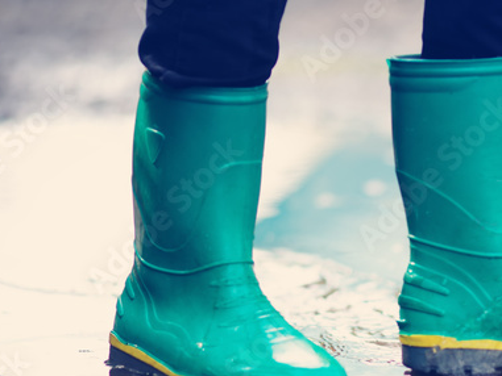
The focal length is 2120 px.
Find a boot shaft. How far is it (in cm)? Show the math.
Location: (196, 174)
Edges: (186, 271), (204, 90)
Span in the image = sqrt((204 - 186)**2 + (271 - 90)**2) = 182 px
True span ~ 11.1 cm
Distance from the camera = focal length * true span / span in the image = 2120 * 11.1 / 182 = 129.3 cm
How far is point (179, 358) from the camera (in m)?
1.299
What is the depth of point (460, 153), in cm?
131.8
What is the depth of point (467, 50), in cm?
131.7
